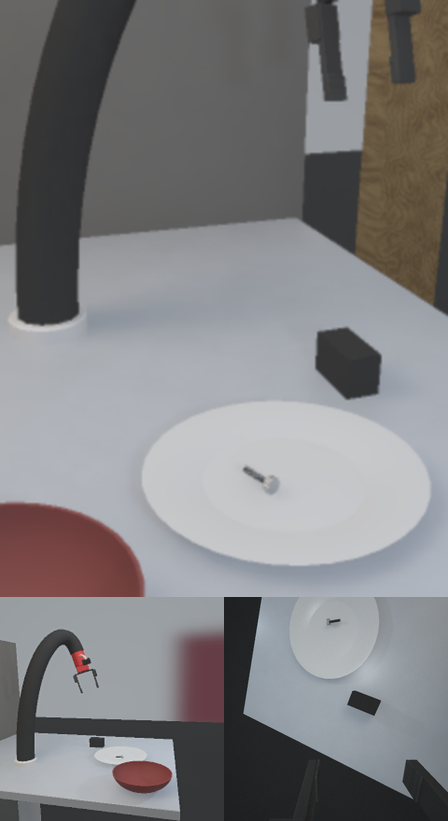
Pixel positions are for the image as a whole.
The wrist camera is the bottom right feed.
<question>The plate located at (337, 638) vs pixel (275, 670): is the first one nearer the camera?</question>
<answer>yep</answer>
<question>Pixel (241, 704) vs pixel (405, 753): is the first one nearer the camera?</question>
<answer>nope</answer>
<question>Find the distance between pixel (400, 782) and the camera. Tell me briefly.</question>
<answer>Looks like 16.2 inches.</answer>
<question>Guess how far the box located at (364, 702) is from the lens. Tell me briefly.</question>
<answer>The depth is 14.4 inches.</answer>
<question>I'm wondering how far the bolt located at (332, 621) is from the plate located at (337, 638). Tell me briefly.</question>
<answer>1.5 inches or so.</answer>
<question>hey which is further back, the bolt located at (332, 621) or pixel (224, 670)
Tell me briefly.</question>
<answer>Pixel (224, 670) is the farther one.</answer>
